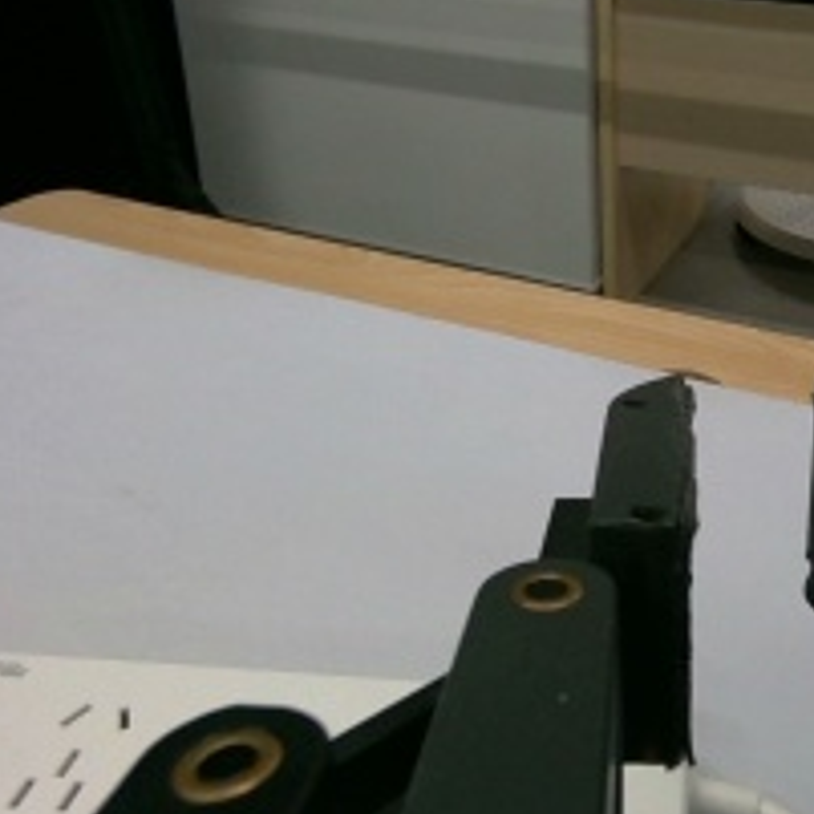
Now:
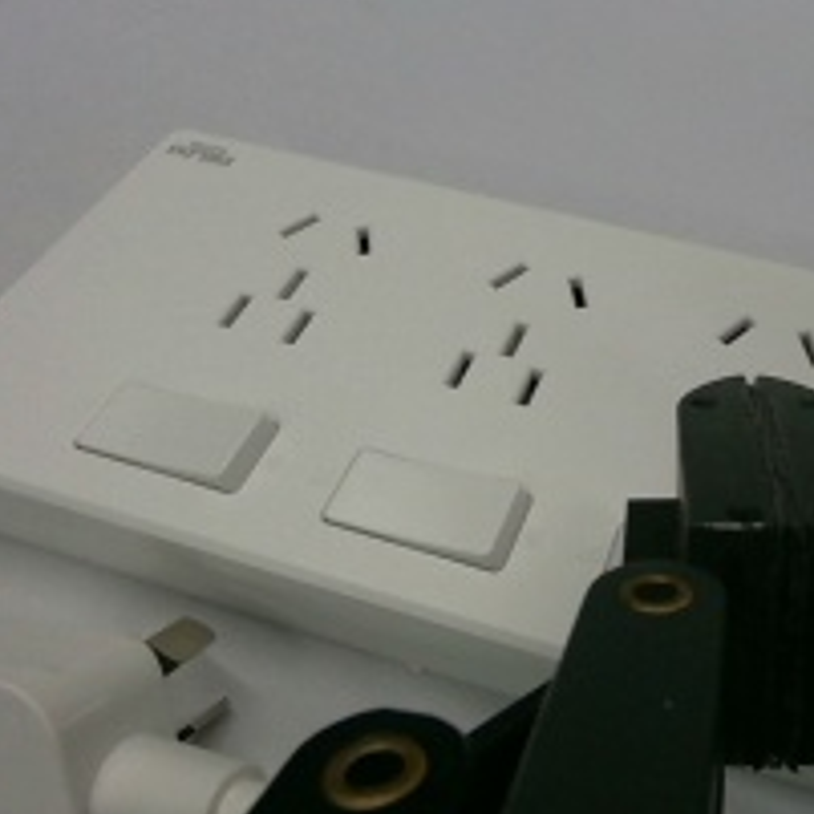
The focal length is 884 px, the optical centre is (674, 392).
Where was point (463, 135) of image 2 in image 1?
[215, 604]
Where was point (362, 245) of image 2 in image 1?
[123, 721]
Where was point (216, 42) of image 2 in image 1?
[20, 557]
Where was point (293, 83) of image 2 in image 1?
[82, 582]
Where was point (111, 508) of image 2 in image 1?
out of view
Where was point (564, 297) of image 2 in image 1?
hidden
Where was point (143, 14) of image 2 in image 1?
out of view
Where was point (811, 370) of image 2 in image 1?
hidden
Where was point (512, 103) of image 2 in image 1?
[254, 571]
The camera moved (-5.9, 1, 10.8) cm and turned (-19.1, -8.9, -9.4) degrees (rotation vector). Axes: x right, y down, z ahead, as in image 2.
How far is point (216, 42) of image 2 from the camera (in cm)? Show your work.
Match in image 1: (20, 557)
Lens distortion: too large to triangulate
Depth: about 24.8 cm
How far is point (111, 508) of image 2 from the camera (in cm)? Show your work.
Match in image 1: out of view, so can't triangulate
Depth: about 13.3 cm
